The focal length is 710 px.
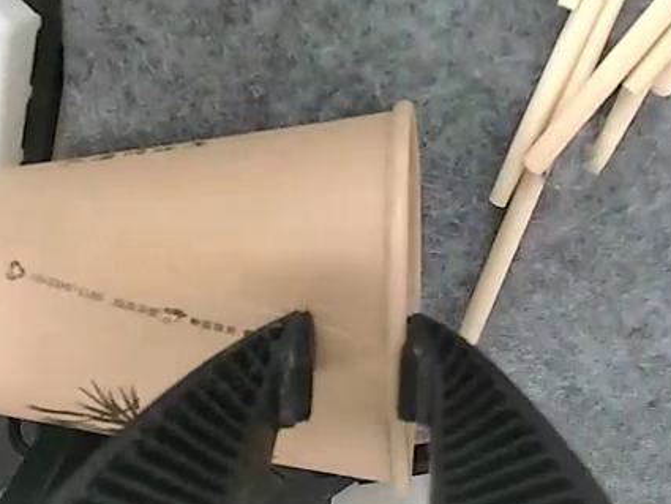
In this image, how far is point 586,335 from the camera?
19.0 centimetres

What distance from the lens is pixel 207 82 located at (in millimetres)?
162

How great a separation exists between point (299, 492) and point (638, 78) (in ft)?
0.491

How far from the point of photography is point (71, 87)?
0.164 m

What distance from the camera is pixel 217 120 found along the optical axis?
0.544 feet

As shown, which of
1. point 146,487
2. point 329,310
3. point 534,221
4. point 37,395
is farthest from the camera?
point 534,221

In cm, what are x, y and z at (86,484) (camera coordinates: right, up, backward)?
(-3.0, -2.8, -8.9)

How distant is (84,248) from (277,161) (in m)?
0.042

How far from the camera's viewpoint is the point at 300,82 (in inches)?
6.32

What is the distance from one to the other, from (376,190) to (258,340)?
33 millimetres

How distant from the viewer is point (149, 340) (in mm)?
141

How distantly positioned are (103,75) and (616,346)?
14.7 cm

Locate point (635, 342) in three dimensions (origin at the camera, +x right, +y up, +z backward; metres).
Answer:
(0.081, -0.025, -0.190)

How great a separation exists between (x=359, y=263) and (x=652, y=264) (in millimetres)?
93

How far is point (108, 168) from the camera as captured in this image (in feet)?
0.489

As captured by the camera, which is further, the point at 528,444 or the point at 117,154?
the point at 117,154

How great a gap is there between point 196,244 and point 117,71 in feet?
0.170

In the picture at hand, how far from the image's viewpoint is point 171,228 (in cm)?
13.8

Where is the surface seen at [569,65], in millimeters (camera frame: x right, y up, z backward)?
(49, 39, -147)

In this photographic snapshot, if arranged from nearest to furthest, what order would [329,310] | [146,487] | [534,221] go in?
[146,487] → [329,310] → [534,221]

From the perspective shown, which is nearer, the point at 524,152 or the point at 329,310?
the point at 329,310

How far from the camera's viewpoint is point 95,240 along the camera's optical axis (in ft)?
0.466

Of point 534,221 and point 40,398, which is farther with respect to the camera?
point 534,221
